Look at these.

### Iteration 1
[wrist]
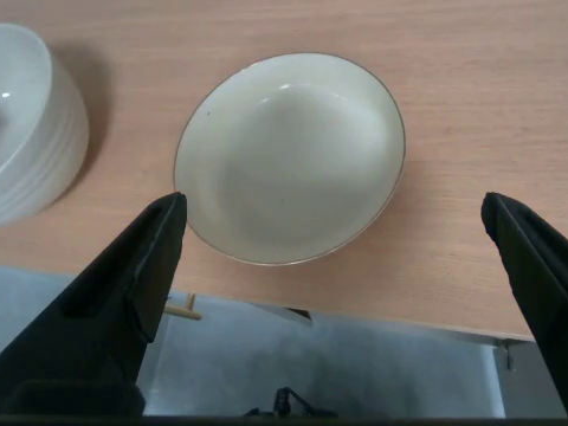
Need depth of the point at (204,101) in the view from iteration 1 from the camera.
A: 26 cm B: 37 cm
A: 26 cm

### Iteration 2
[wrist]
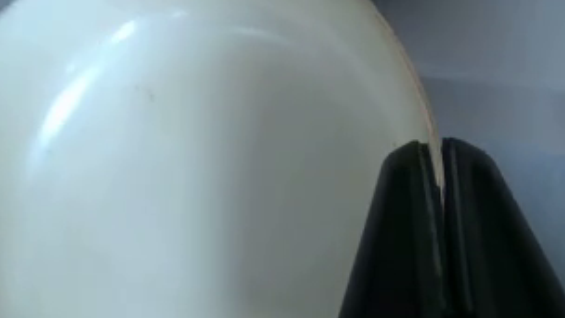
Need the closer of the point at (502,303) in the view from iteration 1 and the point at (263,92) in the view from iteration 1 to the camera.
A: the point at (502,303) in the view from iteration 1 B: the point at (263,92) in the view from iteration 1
A: the point at (502,303) in the view from iteration 1
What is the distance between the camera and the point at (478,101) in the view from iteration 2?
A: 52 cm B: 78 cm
B: 78 cm
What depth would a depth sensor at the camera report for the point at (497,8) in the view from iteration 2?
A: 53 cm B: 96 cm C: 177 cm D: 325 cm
A: 53 cm
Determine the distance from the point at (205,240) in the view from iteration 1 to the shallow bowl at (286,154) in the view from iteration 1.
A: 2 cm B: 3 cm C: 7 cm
C: 7 cm
